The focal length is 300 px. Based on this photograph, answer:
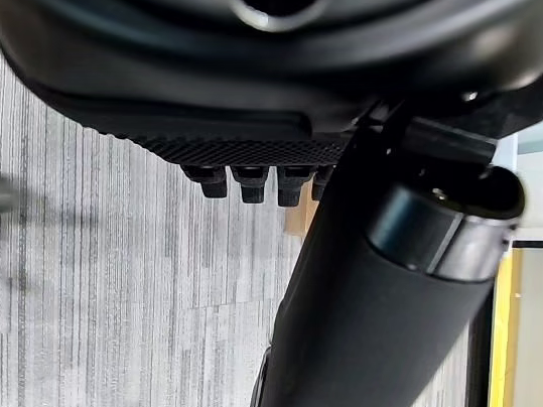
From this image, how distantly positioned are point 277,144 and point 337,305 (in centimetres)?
4.4

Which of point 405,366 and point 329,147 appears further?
point 329,147

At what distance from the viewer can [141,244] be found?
26.07 inches

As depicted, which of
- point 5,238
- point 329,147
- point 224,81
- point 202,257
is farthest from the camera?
point 202,257

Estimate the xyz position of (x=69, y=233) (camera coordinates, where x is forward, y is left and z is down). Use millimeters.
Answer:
(579, 377, 57)

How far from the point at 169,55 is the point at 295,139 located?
0.030 meters

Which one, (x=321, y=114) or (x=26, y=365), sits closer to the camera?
(x=321, y=114)

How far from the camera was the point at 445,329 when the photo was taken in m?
0.060

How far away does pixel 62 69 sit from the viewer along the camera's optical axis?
2.08 inches

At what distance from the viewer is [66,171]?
578mm

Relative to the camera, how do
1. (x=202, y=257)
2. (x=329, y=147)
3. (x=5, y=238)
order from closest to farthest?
(x=329, y=147), (x=5, y=238), (x=202, y=257)

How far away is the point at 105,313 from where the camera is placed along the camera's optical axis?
2.018 ft

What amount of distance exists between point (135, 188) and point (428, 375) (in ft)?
2.211

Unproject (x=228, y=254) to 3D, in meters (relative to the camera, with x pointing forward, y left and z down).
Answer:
(0.807, 0.113, 0.137)

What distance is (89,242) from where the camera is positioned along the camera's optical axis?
599mm

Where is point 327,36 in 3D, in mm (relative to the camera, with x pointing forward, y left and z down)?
(44, -8, -23)

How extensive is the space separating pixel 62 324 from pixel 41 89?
2.187 feet

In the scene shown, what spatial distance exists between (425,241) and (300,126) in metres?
0.032

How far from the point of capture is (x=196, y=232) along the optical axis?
74.6 centimetres

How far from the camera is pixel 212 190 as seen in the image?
0.489ft

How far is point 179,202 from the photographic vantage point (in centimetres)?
71.8

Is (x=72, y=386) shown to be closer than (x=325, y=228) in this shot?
No
